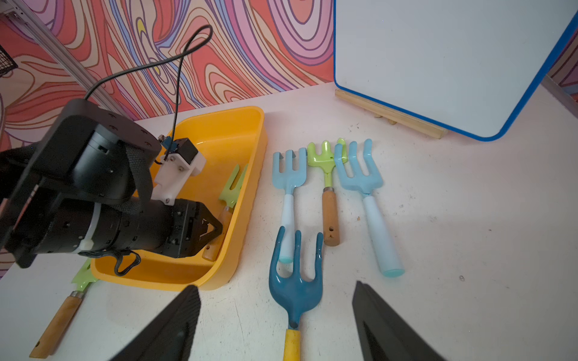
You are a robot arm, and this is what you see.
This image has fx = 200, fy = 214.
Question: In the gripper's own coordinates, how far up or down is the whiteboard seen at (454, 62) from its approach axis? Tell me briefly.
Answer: Shift 98 mm up.

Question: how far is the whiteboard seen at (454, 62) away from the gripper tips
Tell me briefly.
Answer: 338 mm.

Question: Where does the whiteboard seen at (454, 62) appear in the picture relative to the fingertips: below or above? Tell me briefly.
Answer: The whiteboard seen at (454, 62) appears above the fingertips in the picture.

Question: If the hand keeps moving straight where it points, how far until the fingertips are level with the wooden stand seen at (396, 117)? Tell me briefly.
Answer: About 302 mm along the axis.

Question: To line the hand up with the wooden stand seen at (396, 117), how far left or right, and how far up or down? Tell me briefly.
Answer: Just 201 mm to the right and 22 mm up.

